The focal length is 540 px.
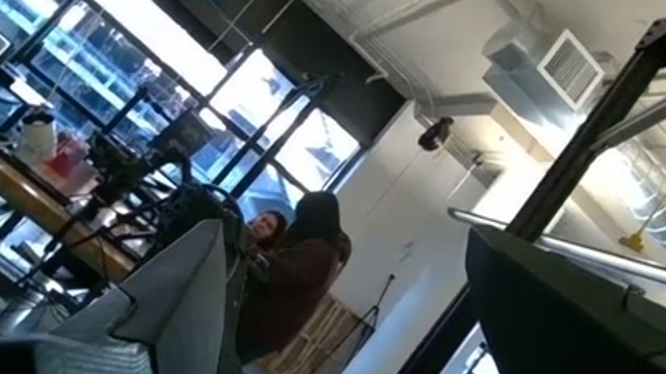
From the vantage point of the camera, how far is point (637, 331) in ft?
0.211

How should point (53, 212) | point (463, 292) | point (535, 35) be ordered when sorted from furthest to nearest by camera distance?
point (535, 35) > point (53, 212) > point (463, 292)

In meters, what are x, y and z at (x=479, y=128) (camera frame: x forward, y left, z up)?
(4.746, -1.285, 0.521)

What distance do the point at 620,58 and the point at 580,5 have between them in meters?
0.395

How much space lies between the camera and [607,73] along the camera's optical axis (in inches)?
120.83

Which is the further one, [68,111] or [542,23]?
[68,111]

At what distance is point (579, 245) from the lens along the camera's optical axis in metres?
3.513

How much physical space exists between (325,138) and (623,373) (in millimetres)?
5115

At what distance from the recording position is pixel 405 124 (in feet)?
16.825

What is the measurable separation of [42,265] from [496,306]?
10.250ft

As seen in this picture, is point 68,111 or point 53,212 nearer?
point 53,212

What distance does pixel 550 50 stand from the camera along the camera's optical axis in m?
2.854

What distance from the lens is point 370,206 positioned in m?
5.039

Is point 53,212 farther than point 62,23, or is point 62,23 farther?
point 62,23

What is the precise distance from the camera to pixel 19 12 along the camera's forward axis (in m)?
4.069

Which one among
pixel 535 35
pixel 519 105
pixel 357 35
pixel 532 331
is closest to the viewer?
pixel 532 331

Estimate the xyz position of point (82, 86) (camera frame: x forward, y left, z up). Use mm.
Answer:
(4262, 2049, 816)

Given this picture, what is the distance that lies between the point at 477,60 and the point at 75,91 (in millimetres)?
3184

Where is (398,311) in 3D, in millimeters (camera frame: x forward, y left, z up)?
(4967, -588, -1131)

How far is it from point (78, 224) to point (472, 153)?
4186 millimetres

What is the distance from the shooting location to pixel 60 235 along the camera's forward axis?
1749 millimetres

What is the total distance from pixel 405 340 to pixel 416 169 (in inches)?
61.56

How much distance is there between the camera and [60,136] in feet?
7.079
